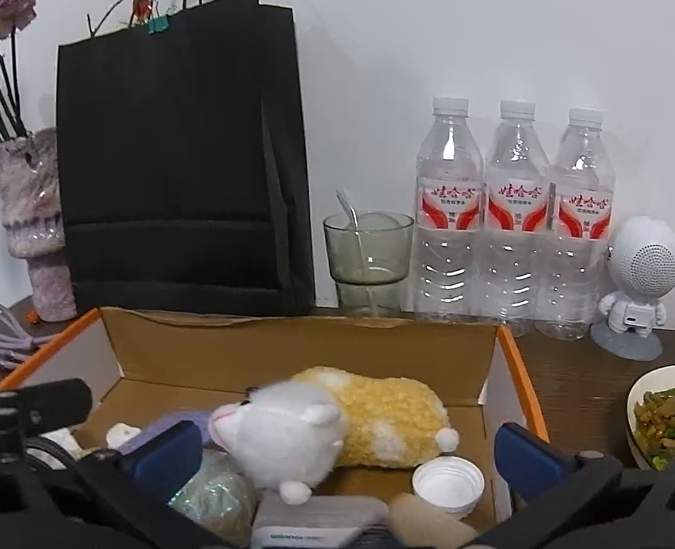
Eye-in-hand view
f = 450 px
<question>how far away is pixel column 252, row 212 from the camera in this shot
[A] 0.222 m
[B] 0.622 m
[C] 0.371 m
[D] 1.043 m</question>
<answer>[C] 0.371 m</answer>
<question>Measured from the camera, is pixel column 332, row 271 farther than pixel column 221, row 179?
[A] Yes
[B] No</question>
<answer>[A] Yes</answer>
<question>What's the length of the vector from pixel column 332, row 271 to pixel column 221, row 179?
[A] 0.311 m
[B] 0.139 m
[C] 0.208 m</question>
<answer>[B] 0.139 m</answer>
<question>Depth of pixel column 152, row 470 from the viewer?
[A] 0.047 m
[B] 0.096 m</question>
<answer>[B] 0.096 m</answer>
<question>Tell me the distance between the camera and pixel column 61, row 314.
[A] 0.492 m
[B] 0.942 m
[C] 1.803 m</question>
<answer>[A] 0.492 m</answer>
